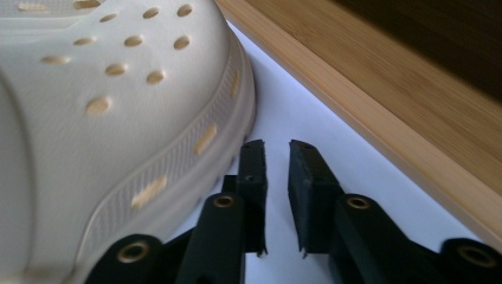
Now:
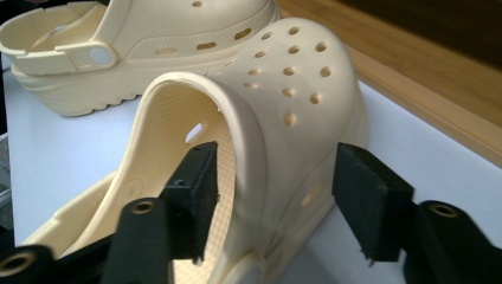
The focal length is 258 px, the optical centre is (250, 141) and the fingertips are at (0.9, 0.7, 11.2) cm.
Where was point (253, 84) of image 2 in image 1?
[65, 58]
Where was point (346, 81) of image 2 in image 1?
[205, 54]
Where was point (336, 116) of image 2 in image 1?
[181, 98]
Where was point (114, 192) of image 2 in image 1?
out of view
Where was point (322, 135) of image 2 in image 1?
[152, 123]
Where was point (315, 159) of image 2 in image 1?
[137, 155]
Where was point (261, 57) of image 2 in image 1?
[106, 21]
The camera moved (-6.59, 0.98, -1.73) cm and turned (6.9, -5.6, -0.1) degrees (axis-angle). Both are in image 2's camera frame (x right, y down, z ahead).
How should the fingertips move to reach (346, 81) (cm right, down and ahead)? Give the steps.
Match in image 1: (205, 54)
Lens distortion: small
Without the rotation = (205, 54) rotated by (-6.9, 5.6, 0.1) degrees = (232, 88)
Shift in x = 232 - 346 = -114 px
Pixels from centre = 232 - 250 = -18 px
Depth = (focal length × move right - pixels from centre × move ahead) / shift = (258 × (-6.59) - (-18) × (-1.73)) / (-114) = (-1700.22 - 31.14) / (-114) = -1731.36 / (-114) = 15.2 cm
Right of the camera = (x - centre x) × depth / focal length = (346 - 250) × 15.2 / 258 = 5.7 cm
Down from the camera = (y - centre y) × depth / focal length = (81 - 141) × 15.2 / 258 = -3.5 cm
Offset = (right, down, depth) - fingertips = (5.7, -3.5, 15.2) - (0.9, 0.7, 11.2) = (4.8, -4.2, 4.0) cm
If I closed now, would that point be between the fingertips? no
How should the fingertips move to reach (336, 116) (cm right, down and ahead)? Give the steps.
Match in image 1: (181, 98)
Lens distortion: small
Without the rotation = (181, 98) rotated by (-6.9, 5.6, 0.1) degrees = (208, 130)
Shift in x = 208 - 336 = -128 px
Pixels from centre = 208 - 250 = -42 px
Depth = (focal length × move right - pixels from centre × move ahead) / shift = (258 × (-6.59) - (-42) × (-1.73)) / (-128) = (-1700.22 - 72.66) / (-128) = -1772.88 / (-128) = 13.9 cm
Right of the camera = (x - centre x) × depth / focal length = (336 - 250) × 13.9 / 258 = 4.6 cm
Down from the camera = (y - centre y) × depth / focal length = (116 - 141) × 13.9 / 258 = -1.3 cm
Offset = (right, down, depth) - fingertips = (4.6, -1.3, 13.9) - (0.9, 0.7, 11.2) = (3.7, -2.0, 2.7) cm
If I closed now, would that point be between the fingertips? no
